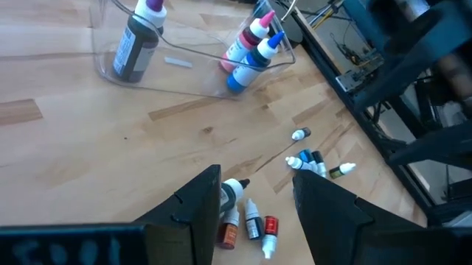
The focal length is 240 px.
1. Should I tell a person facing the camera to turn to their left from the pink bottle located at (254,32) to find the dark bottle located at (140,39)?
no
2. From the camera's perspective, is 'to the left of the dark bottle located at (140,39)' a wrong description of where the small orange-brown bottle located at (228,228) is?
yes
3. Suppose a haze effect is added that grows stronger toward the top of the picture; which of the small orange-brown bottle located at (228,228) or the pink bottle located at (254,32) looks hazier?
the pink bottle
